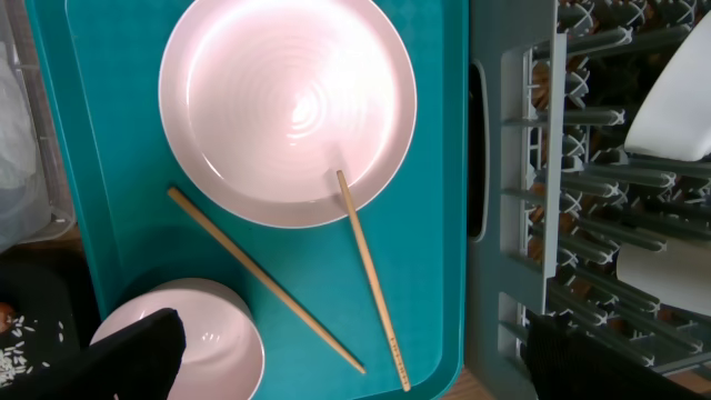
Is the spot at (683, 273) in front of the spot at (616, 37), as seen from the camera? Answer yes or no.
no
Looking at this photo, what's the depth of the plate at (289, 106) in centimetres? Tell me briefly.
Somewhere near 27.9 centimeters.
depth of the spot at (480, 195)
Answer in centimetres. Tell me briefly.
Somewhere near 30.9 centimeters.
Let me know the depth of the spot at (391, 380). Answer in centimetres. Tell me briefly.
Close to 35.7 centimeters.
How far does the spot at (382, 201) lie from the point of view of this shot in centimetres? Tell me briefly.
Maybe 31.5 centimeters.
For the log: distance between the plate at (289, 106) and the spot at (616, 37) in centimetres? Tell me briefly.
22.9 centimeters or so.
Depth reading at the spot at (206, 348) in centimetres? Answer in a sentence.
The spot at (206, 348) sits about 30.6 centimeters away.
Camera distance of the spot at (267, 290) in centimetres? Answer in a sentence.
I'd say 30.9 centimeters.
